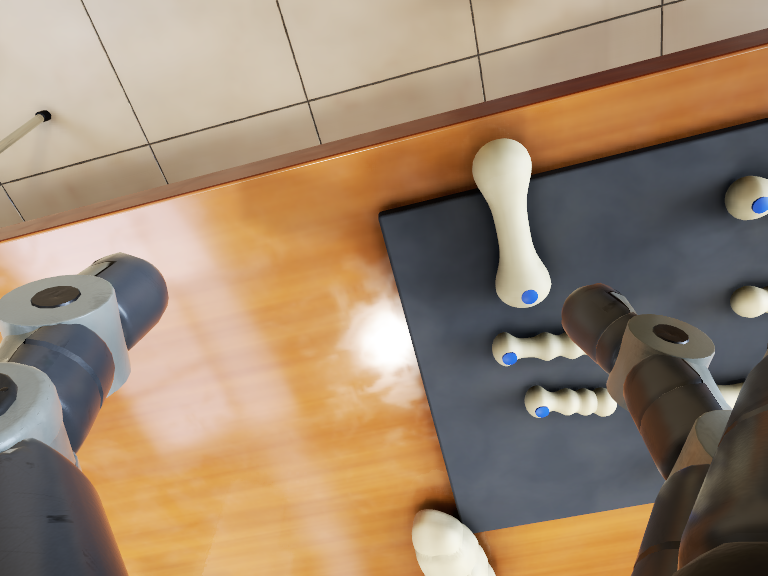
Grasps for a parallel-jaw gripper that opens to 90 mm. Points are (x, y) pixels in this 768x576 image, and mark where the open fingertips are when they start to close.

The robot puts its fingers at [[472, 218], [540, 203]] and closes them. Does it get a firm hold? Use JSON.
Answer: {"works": true}

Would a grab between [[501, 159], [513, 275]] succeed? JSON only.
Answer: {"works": false, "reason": "too_narrow"}

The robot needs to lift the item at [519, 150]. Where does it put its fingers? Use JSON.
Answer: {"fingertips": [[470, 230], [547, 210]]}

